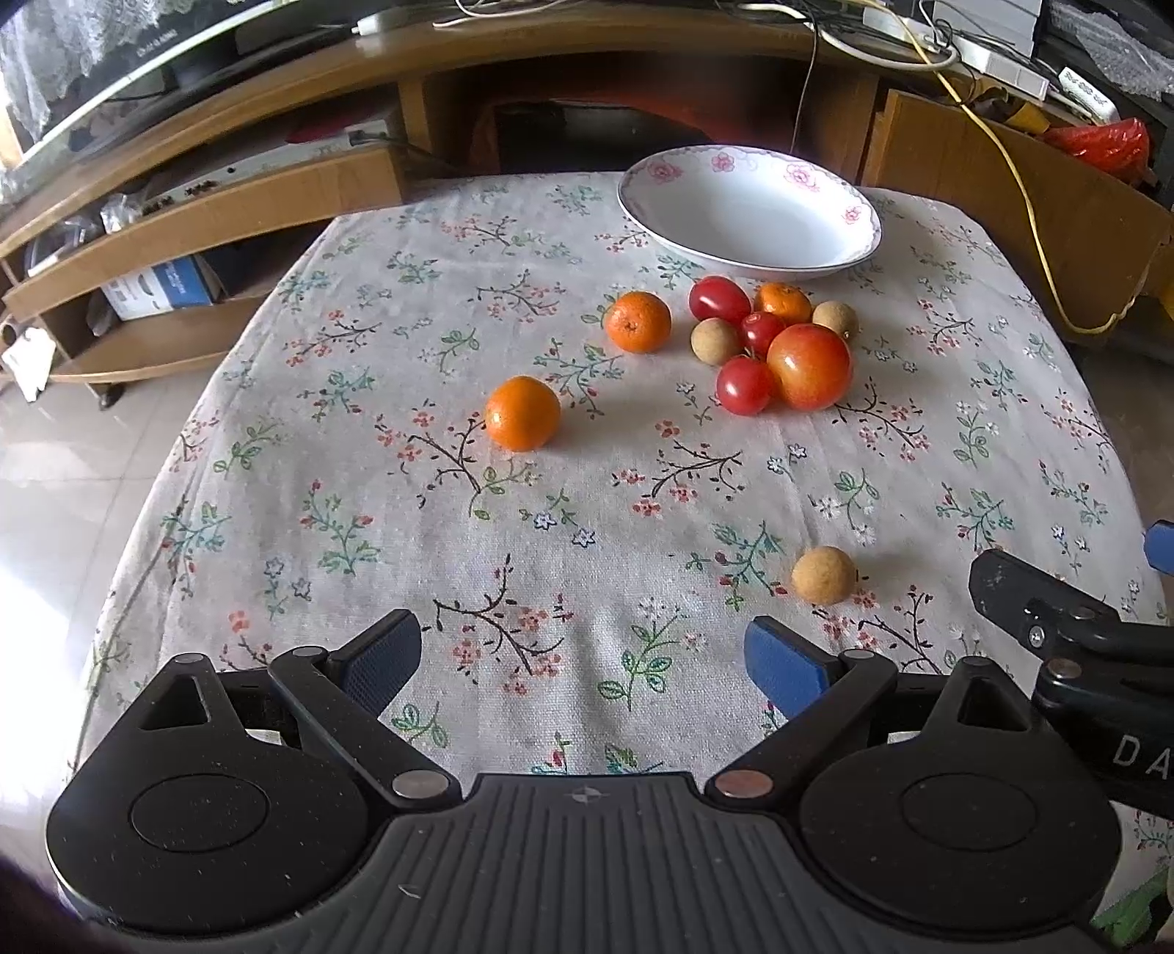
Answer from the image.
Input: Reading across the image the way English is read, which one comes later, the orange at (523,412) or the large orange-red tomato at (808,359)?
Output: the large orange-red tomato
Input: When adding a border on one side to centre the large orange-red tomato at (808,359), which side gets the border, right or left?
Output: right
